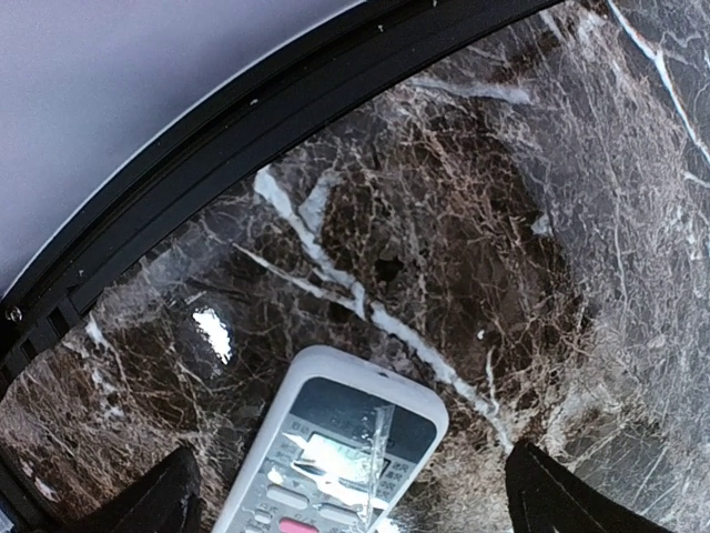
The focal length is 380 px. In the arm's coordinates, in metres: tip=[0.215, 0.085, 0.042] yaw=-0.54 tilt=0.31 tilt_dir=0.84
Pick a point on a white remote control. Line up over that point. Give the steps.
White remote control: at (351, 430)
Going straight down, the gripper lands at: (351, 440)
Error right in the image ~ 0.000 m
Error up in the image ~ 0.004 m
Image right, in the arm's axes = (cos(yaw), sin(yaw)) = (cos(-0.54), sin(-0.54)) = (0.858, -0.514)
Image up, in the arm's axes = (-sin(yaw), cos(yaw)) = (0.514, 0.858)
Move = error right * image right + error up * image up = 0.000 * (0.858, -0.514) + 0.004 * (0.514, 0.858) = (0.002, 0.003) m
Goal = tip + move = (0.215, 0.085) + (0.002, 0.003) = (0.217, 0.088) m
Length of the move = sqrt(0.002**2 + 0.003**2) = 0.004 m
Lined up before moving (within 0.02 m)? 0.004 < 0.02, so yes
